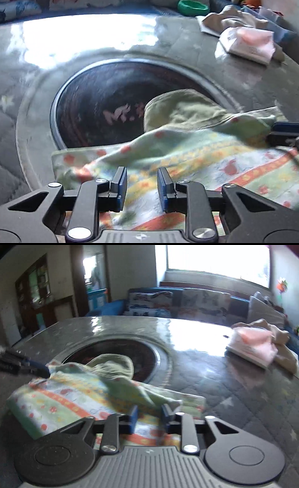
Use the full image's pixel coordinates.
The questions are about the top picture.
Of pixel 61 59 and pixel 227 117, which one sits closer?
pixel 227 117

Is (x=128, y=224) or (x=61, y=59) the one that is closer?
(x=128, y=224)

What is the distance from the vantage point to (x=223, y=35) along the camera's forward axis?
47.3 centimetres

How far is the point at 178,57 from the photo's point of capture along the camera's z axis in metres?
0.38

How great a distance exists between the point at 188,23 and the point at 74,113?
1.484 ft

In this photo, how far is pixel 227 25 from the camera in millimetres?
533

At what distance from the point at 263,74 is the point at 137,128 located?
1.132 feet

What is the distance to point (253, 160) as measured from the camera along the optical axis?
0.678 feet

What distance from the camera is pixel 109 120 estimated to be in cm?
24.3

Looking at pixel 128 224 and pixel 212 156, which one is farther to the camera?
pixel 212 156

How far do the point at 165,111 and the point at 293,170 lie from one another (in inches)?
6.63

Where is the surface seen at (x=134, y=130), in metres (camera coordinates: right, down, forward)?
(-0.017, 0.010, 0.242)

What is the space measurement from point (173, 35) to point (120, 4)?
53.00 inches

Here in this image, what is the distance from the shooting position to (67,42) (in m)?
0.35

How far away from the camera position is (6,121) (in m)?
0.21

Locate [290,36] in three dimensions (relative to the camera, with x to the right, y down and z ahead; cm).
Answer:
(112.7, -67.1, 132.8)

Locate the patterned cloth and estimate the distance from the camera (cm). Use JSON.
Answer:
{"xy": [201, 163], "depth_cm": 19.2}

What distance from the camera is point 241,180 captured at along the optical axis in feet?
0.59
